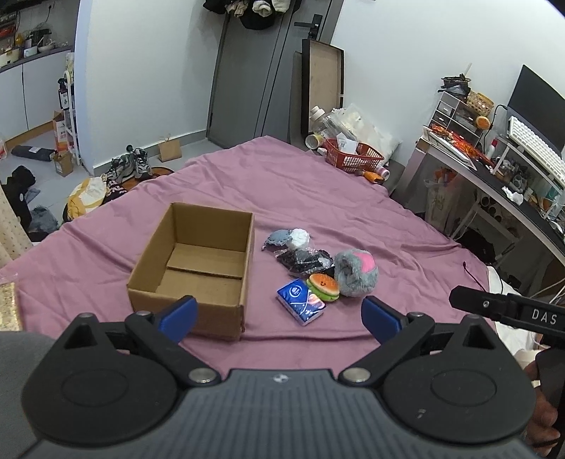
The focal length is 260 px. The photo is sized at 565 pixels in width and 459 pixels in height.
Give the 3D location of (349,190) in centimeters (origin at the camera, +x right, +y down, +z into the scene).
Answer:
(20.5, -13.2, 74.3)

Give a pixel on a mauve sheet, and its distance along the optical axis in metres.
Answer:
[353, 226], 0.615 metres

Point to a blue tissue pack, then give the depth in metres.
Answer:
(300, 305), 0.399 metres

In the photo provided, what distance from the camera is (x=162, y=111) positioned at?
4.471ft

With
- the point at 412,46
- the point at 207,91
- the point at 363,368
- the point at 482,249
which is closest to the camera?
the point at 363,368

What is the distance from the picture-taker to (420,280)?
1.715 ft

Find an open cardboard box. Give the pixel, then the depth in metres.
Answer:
[197, 261], 0.451 metres

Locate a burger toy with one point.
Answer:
(323, 287)

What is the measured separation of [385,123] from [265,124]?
0.725 meters

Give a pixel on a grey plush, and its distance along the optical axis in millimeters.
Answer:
(355, 274), 409 millimeters

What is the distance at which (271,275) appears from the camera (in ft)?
1.528

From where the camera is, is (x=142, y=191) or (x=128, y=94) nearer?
(x=142, y=191)

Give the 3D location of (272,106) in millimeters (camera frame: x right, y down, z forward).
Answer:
(-44, -752, 1404)

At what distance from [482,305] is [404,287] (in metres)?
0.385

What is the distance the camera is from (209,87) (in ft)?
5.041

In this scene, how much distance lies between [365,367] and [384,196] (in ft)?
2.519

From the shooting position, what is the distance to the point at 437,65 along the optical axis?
0.792 metres

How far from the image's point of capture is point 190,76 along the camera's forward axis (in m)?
1.357

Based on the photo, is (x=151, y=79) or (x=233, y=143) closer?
(x=151, y=79)

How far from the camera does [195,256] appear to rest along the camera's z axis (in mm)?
460

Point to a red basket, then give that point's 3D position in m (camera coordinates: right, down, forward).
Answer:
(353, 160), at (0.251, -0.256, 0.842)

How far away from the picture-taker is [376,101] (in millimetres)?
1063

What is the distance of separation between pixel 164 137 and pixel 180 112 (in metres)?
0.196
